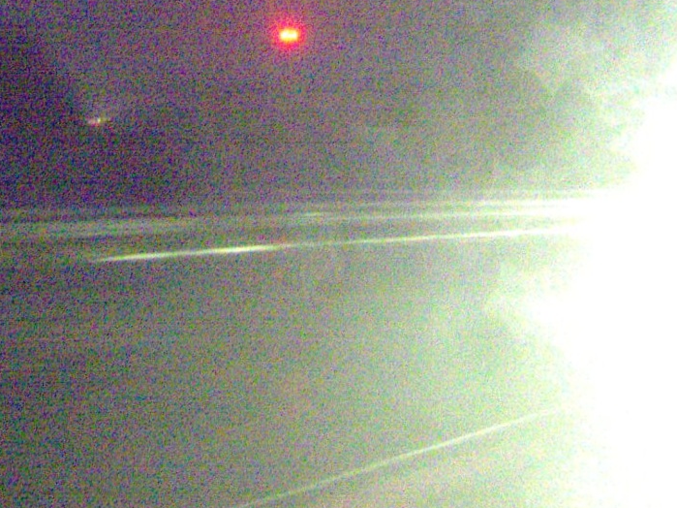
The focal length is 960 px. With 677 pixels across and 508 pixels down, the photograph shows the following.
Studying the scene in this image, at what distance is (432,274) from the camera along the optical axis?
15.5 m

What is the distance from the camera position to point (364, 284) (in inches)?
548

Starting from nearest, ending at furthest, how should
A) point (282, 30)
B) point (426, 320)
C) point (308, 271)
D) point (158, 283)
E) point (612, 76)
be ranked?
point (282, 30)
point (426, 320)
point (158, 283)
point (308, 271)
point (612, 76)

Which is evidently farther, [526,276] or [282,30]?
[526,276]

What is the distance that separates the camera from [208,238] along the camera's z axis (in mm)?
19994

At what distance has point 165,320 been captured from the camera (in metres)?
9.76

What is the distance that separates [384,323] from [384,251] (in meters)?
9.71

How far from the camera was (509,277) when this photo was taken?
603 inches

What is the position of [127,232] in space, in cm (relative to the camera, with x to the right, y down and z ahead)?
(-414, -39, 1854)

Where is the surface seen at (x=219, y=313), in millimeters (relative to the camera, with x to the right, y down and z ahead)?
(-1285, 621, 10335)

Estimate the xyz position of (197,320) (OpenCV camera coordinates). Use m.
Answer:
(-1.45, 0.66, 9.84)

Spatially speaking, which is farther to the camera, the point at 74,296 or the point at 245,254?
the point at 245,254

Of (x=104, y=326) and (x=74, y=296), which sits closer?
(x=104, y=326)

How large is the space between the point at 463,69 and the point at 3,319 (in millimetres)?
42139

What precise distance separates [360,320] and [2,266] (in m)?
7.24

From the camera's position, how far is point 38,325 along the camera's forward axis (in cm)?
916

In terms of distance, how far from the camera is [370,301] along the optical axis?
11.9 m

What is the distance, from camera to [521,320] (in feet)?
34.8

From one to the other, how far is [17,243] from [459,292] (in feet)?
26.5

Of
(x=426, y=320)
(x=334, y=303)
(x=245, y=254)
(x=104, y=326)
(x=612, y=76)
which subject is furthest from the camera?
(x=612, y=76)

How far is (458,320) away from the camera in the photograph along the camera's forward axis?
10.5 meters

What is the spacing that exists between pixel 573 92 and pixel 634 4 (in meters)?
47.2

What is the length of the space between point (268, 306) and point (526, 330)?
2786 mm
